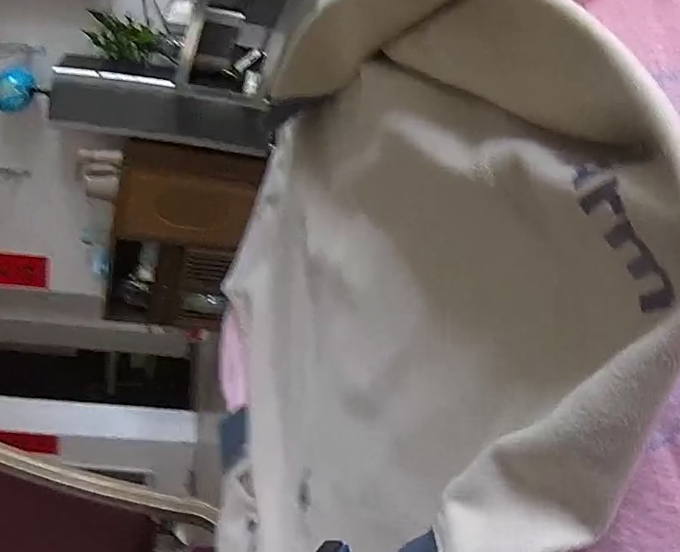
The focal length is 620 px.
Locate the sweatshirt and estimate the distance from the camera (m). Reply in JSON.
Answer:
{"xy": [462, 300], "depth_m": 0.201}

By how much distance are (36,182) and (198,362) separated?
160.5 cm

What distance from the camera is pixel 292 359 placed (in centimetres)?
41.4

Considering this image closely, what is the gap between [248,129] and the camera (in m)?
2.38

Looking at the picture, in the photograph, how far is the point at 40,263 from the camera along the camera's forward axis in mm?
2835

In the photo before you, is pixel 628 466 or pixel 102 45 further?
pixel 102 45

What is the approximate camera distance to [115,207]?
7.606ft

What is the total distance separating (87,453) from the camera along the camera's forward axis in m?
3.74

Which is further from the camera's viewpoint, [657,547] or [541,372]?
[541,372]

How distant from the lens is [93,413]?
12.371 feet

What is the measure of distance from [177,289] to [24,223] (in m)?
0.86

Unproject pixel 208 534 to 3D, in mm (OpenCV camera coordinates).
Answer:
(-146, 264, 607)

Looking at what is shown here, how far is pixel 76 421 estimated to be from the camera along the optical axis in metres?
3.70

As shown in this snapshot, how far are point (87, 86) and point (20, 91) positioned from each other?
318 millimetres

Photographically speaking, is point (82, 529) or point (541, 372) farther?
point (82, 529)

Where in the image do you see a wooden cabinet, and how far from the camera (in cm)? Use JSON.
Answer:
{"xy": [179, 225], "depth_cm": 242.3}

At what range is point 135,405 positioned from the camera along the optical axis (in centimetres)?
407.7

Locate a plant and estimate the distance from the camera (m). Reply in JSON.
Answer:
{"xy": [130, 34], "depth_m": 2.162}

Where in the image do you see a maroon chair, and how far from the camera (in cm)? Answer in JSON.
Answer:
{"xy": [5, 491], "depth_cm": 59.8}

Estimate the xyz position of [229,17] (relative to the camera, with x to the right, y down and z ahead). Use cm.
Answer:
(-43.3, -98.4, 218.8)

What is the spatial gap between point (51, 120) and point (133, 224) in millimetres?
554
